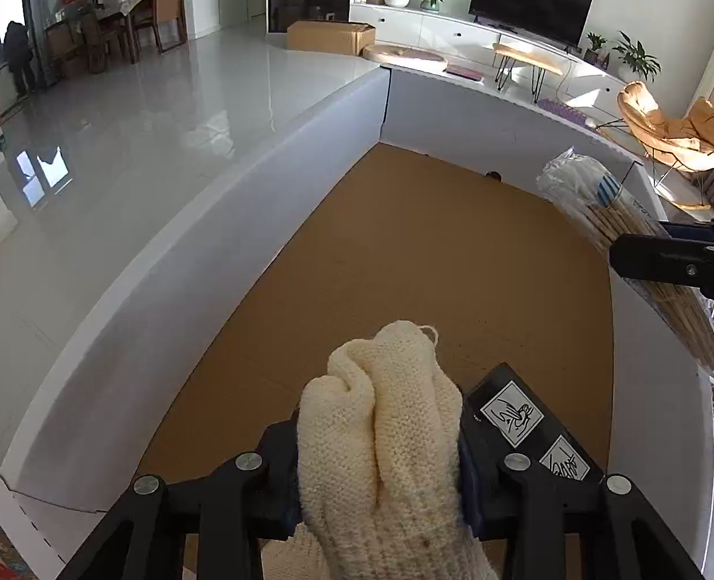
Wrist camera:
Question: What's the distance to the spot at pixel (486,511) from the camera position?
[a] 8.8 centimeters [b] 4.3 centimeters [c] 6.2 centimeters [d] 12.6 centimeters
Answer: c

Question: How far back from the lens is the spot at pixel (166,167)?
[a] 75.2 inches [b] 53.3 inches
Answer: b

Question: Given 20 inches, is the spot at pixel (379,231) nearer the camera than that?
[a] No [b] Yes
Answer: b

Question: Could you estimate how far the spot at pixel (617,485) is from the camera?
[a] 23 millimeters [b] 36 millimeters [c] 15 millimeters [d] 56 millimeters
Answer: d

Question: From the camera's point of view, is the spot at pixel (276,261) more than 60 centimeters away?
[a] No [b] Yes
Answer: a

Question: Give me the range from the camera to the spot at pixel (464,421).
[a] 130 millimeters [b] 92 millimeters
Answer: b

